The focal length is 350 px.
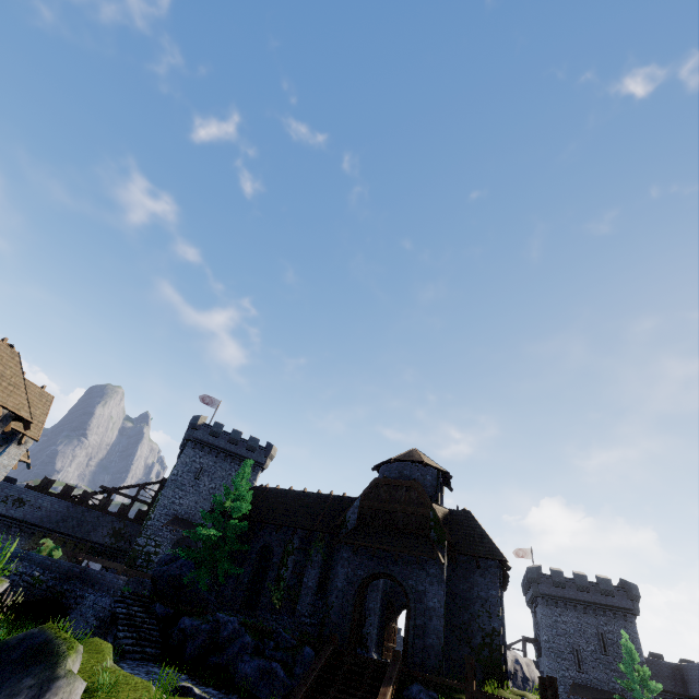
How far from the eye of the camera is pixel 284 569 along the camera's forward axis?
78.0 ft

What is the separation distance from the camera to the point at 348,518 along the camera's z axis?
22141mm

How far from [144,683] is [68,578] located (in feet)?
48.2

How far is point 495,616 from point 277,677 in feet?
40.5

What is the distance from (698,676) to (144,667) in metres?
52.3

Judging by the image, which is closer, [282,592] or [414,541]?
[414,541]

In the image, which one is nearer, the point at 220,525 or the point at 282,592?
the point at 282,592

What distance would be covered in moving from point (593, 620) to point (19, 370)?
199 feet

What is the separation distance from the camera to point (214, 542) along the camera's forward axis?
23.8 meters

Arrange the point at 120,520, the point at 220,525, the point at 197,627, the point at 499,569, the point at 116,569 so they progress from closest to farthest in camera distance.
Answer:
the point at 197,627
the point at 499,569
the point at 220,525
the point at 116,569
the point at 120,520

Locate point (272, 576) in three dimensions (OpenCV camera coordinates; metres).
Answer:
(-5.28, 15.55, 23.98)

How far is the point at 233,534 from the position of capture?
24.3m

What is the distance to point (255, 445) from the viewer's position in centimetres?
4644

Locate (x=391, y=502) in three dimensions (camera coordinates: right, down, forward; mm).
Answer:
(2664, 9721, 22141)

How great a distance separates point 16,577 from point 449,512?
2468 centimetres

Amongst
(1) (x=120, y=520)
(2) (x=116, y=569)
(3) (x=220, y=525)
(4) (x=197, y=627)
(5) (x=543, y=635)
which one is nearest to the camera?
(4) (x=197, y=627)

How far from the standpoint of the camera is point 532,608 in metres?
48.8

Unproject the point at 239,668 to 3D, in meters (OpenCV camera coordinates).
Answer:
(-4.49, 13.06, 14.29)

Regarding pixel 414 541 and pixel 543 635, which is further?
pixel 543 635

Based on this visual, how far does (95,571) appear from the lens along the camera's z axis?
18219 mm

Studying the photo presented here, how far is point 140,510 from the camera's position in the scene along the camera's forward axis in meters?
40.5

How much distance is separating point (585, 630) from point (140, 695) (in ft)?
173

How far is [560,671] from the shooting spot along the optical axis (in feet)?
129
